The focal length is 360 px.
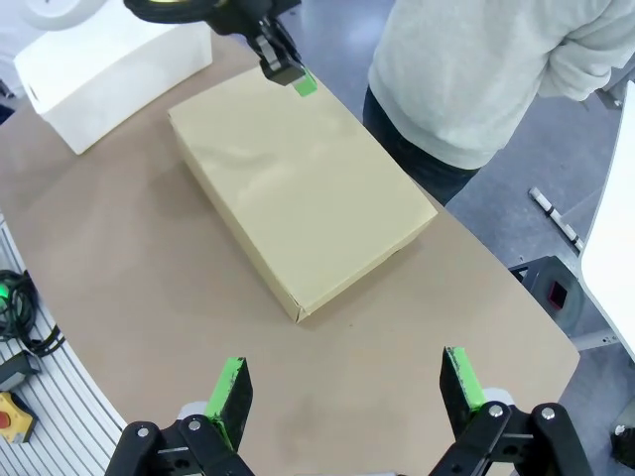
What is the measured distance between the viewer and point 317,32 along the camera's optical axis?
2.084m

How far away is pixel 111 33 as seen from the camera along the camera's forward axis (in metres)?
0.589

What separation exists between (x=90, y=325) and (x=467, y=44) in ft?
2.333

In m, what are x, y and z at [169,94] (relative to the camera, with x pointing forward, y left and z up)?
(0.614, 0.285, 0.292)

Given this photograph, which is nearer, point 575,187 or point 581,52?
point 581,52

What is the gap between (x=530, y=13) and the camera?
33.8cm

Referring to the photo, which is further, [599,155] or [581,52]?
[599,155]

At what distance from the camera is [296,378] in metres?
0.472

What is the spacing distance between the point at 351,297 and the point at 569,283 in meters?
1.058

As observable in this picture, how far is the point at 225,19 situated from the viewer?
26.2 centimetres

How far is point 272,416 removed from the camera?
0.451 m

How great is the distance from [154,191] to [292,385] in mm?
370

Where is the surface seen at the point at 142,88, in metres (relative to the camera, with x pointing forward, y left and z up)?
(0.557, 0.316, 0.285)

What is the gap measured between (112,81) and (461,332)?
2.282 ft

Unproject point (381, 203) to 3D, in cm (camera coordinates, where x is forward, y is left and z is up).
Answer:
(43.8, -8.0, 5.2)

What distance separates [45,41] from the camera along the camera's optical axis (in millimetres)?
479

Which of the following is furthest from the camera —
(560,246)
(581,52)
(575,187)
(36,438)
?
(575,187)

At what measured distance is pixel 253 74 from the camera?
48.8cm

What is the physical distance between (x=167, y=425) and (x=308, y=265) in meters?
0.306

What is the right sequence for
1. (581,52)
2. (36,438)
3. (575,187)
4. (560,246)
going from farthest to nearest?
(575,187)
(560,246)
(36,438)
(581,52)

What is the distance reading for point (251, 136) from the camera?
0.452 metres

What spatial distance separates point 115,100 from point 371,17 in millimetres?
2302

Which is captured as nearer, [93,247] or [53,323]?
[93,247]
